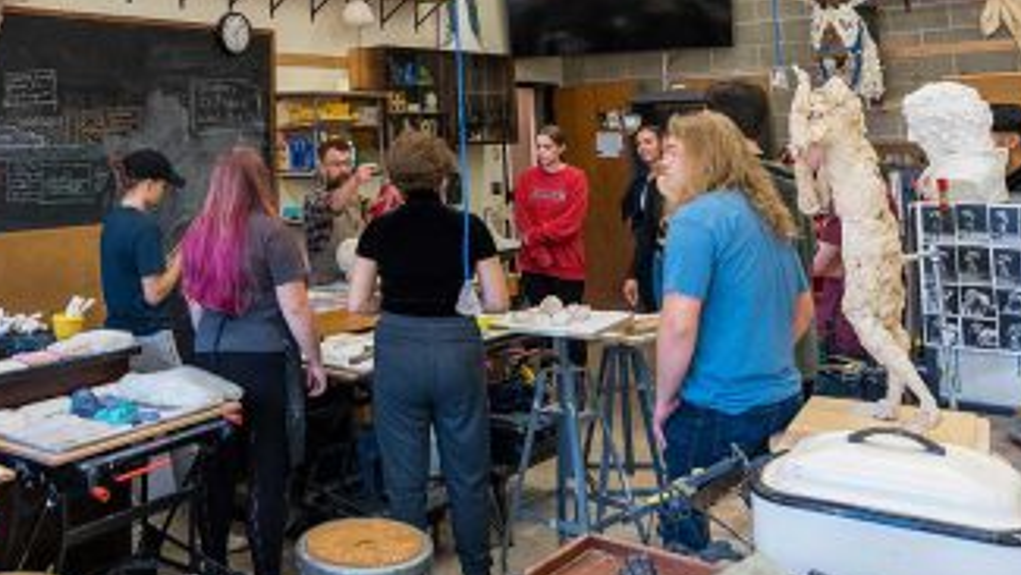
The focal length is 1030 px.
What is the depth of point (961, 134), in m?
2.404
